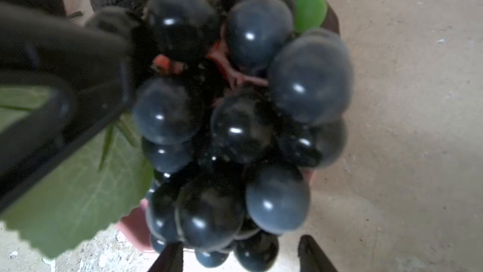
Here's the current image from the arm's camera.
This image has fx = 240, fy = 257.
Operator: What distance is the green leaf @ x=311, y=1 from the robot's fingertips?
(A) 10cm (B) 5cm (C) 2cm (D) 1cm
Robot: (A) 10cm
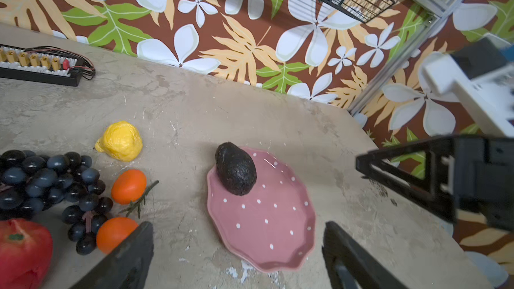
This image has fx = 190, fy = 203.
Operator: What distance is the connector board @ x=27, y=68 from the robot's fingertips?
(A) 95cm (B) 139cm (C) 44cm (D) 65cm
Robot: (C) 44cm
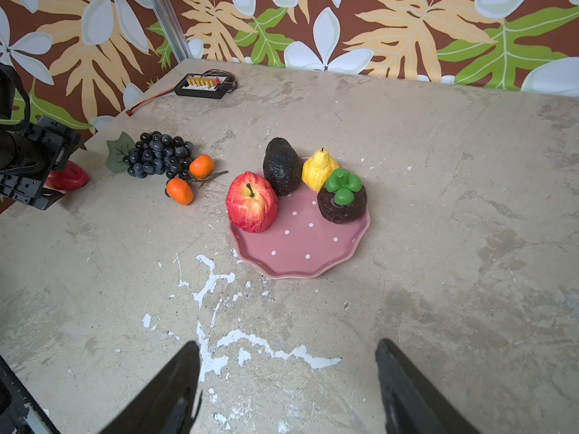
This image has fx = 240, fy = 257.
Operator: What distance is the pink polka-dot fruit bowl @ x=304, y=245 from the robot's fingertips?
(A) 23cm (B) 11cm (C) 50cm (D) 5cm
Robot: (A) 23cm
